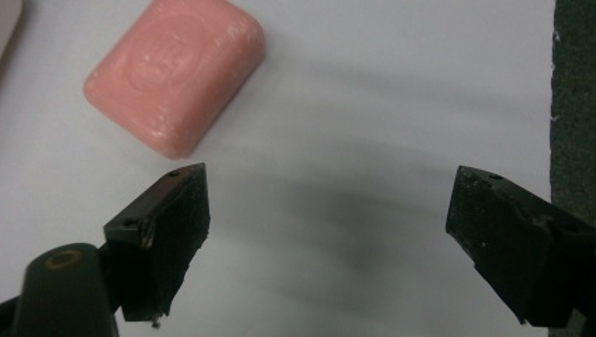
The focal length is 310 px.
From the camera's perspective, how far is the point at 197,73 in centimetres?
13.6

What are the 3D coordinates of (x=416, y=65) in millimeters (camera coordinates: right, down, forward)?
(65, -56, 167)

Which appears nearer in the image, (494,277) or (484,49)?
(494,277)

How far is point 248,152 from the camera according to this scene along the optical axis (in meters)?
0.159

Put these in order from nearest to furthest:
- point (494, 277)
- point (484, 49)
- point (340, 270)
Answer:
point (494, 277)
point (340, 270)
point (484, 49)

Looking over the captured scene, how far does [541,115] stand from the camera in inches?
6.33

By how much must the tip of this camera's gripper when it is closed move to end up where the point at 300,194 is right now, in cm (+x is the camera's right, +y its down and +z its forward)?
(-0.8, 0.7, 4.2)

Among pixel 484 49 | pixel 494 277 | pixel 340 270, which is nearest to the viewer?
pixel 494 277

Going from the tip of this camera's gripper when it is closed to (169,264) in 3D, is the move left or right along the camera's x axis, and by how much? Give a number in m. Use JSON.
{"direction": "left", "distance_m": 0.037}

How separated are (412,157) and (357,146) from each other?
29 mm

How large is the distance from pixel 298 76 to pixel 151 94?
0.075 m

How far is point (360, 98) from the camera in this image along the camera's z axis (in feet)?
0.536

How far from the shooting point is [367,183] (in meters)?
0.155

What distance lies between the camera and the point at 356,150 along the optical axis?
15.8cm

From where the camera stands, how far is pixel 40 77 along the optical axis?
0.552ft

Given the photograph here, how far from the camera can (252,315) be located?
144 mm

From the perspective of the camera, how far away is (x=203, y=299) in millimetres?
146

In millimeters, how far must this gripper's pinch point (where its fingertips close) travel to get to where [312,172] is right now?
45

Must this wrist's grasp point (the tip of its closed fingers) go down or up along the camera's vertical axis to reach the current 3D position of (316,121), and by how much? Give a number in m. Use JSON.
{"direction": "up", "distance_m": 0.031}

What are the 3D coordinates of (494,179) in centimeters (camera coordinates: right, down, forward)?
(5.2, 0.3, 8.1)

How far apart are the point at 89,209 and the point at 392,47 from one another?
0.183 meters

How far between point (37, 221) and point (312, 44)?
0.171m

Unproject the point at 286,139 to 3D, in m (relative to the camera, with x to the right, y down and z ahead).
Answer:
(-0.006, -0.015, 0.160)

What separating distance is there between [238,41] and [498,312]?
0.575ft

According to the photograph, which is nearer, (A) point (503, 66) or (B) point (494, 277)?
(B) point (494, 277)

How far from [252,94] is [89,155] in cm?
9.1
